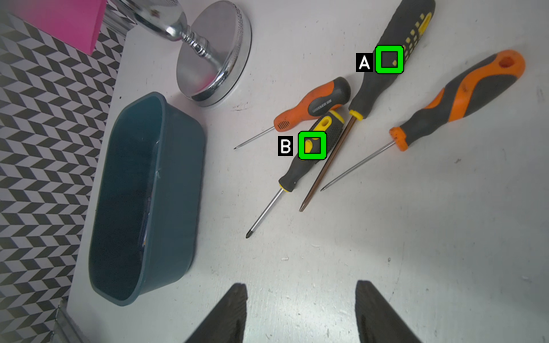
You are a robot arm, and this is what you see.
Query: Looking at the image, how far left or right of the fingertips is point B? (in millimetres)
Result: 21mm right
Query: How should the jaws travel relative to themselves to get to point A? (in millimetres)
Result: 75mm right, then 98mm up, then 106mm forward
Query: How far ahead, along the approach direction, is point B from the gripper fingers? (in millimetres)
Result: about 101mm
